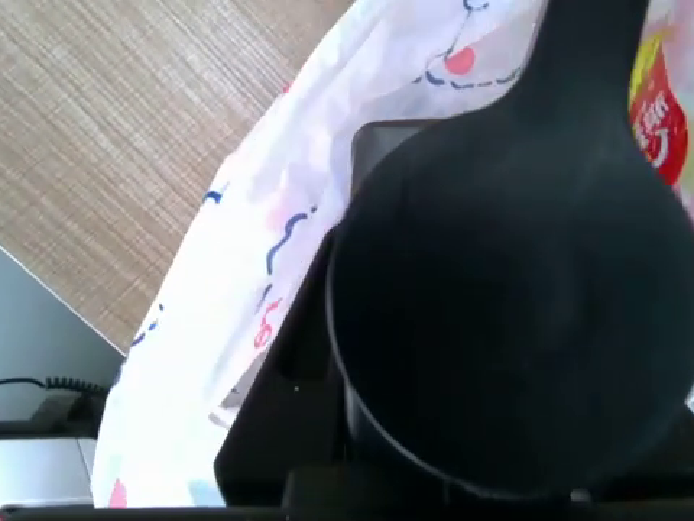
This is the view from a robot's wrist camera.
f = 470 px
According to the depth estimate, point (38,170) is twenty-three centimetres from the camera.
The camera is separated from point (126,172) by twenty-three centimetres.
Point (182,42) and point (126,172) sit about seven centimetres from each other.
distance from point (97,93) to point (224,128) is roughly six centimetres
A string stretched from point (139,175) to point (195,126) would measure four centimetres.
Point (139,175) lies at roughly twenty-three centimetres from the camera.
